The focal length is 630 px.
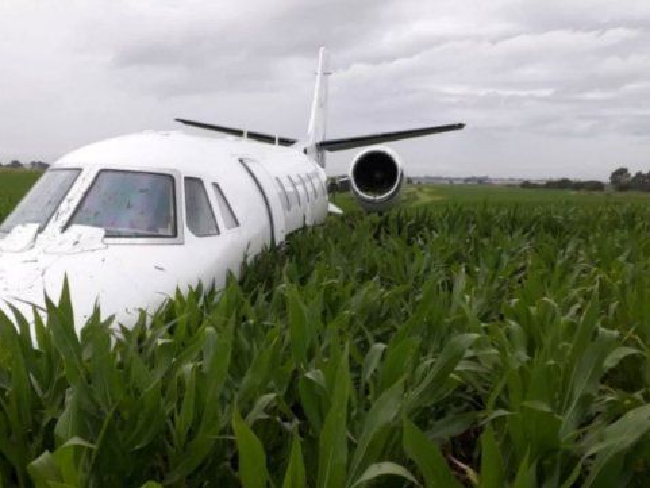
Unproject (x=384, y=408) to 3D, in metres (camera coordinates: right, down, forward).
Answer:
(0.17, 0.47, 1.79)

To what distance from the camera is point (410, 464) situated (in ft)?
6.22

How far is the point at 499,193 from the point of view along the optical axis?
198 feet

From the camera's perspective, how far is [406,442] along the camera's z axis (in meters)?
1.53

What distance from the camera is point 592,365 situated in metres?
2.17

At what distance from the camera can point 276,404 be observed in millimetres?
2248

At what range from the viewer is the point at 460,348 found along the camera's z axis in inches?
85.6

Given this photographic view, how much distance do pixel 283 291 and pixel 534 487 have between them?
2154 millimetres

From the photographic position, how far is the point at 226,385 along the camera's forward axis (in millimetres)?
2271

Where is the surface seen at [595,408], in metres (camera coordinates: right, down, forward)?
(0.96, 0.59, 2.27)

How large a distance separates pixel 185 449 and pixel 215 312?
3.38 feet

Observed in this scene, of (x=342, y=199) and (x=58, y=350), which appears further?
(x=342, y=199)

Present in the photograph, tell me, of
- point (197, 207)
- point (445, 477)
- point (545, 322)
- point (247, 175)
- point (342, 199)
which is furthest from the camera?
point (342, 199)

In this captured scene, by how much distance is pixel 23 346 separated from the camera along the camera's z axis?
92.1 inches

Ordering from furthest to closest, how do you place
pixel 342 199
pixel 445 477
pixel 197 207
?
pixel 342 199 → pixel 197 207 → pixel 445 477

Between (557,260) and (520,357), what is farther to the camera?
(557,260)

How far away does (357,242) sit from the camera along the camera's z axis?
18.4ft

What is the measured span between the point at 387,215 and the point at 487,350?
5.83 metres

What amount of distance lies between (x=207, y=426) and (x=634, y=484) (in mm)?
1298

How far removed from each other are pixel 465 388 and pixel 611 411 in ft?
2.30

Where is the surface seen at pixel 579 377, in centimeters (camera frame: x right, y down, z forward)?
(87, 46, 217)

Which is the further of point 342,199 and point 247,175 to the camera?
point 342,199

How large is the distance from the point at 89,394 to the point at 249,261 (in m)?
2.89
